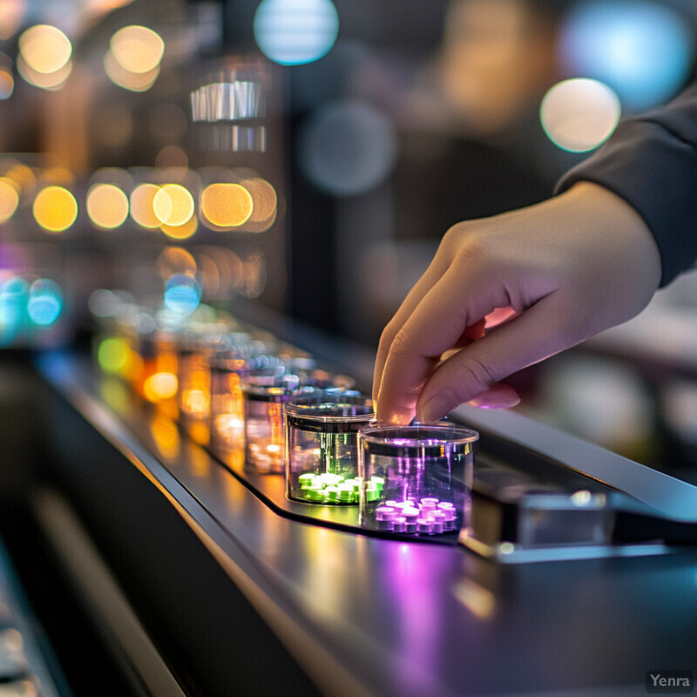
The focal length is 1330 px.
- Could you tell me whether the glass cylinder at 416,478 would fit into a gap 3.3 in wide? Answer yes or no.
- yes
